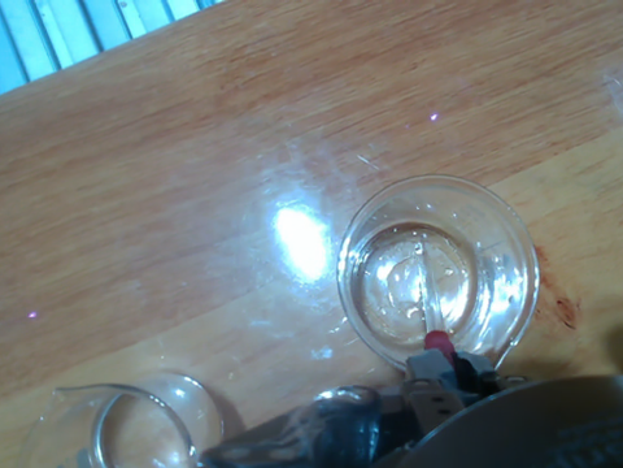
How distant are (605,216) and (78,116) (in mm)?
310

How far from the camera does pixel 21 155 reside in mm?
352

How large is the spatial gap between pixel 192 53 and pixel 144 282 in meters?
0.14

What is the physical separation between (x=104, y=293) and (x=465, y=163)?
0.717 ft

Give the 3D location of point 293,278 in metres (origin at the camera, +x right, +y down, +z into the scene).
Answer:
(-0.010, 0.025, 0.335)

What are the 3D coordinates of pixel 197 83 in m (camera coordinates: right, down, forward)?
(-0.066, -0.088, 0.351)

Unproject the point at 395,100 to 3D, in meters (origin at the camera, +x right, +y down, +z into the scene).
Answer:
(0.049, -0.078, 0.343)

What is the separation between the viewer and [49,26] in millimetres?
363

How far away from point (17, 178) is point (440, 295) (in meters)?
0.25

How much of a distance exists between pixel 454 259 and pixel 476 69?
0.371 feet

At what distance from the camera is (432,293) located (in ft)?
1.07

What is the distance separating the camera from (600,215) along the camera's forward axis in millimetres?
329

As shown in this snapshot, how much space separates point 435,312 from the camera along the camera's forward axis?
326 mm

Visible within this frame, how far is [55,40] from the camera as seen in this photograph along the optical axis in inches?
14.24

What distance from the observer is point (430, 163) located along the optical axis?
337 millimetres

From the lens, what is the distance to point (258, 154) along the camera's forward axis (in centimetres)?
34.4

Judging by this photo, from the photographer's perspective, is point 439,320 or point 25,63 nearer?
point 439,320

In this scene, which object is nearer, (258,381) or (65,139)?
(258,381)

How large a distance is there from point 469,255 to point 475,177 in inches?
1.79

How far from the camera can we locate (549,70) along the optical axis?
0.34m

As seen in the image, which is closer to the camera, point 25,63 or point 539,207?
point 539,207
